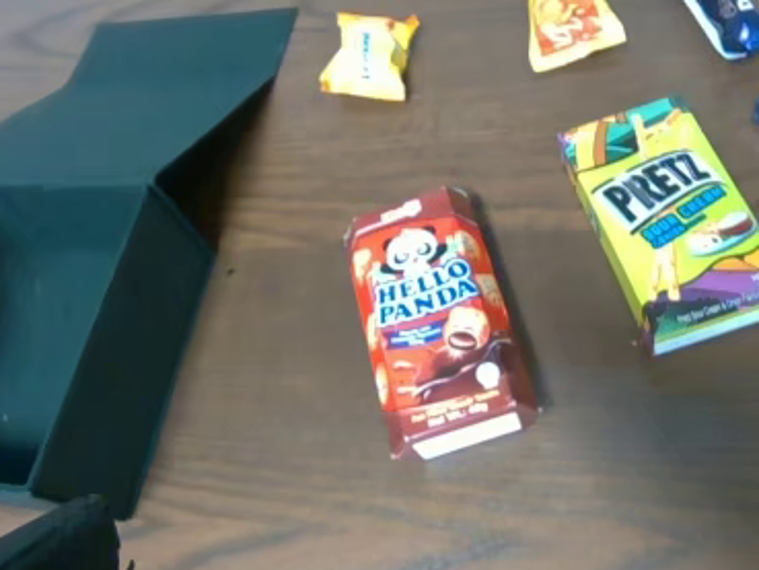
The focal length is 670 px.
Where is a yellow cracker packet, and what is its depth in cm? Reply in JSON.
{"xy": [363, 75], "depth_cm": 47.9}
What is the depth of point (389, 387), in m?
0.343
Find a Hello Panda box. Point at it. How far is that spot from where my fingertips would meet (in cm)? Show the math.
Where the fingertips would meet: pixel (430, 546), depth ≈ 9.5 cm
Hello Panda box: pixel (453, 387), depth ≈ 33.1 cm
Forward = object depth − fingertip depth = 33.1 − 9.5 = 23.6 cm
Right of the fingertips ≈ 1.1 cm
Down from the fingertips ≈ 0.8 cm
Distance = √(forward² + right² + down²) = √(23.6² + 1.1² + 0.8²) = 23.6 cm
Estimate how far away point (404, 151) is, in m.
0.464
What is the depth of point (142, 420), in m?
0.388
